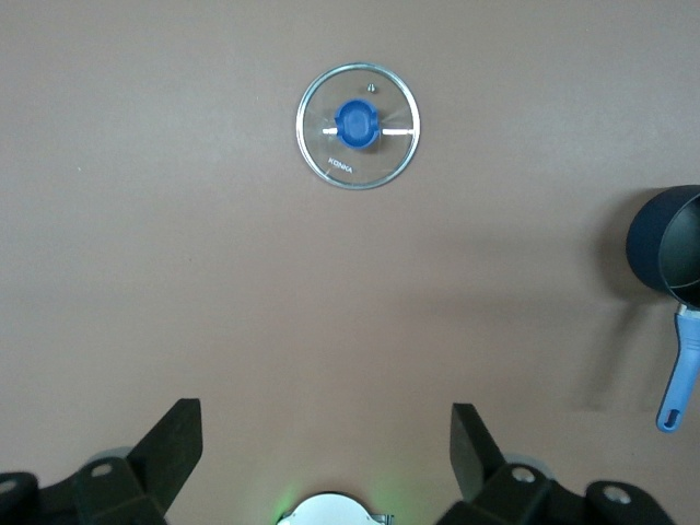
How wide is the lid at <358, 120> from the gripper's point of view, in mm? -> 172 millimetres
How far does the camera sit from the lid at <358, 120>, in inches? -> 21.5 inches
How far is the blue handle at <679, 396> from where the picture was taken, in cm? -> 56.9 centimetres
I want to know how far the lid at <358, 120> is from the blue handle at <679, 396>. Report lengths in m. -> 0.568 metres
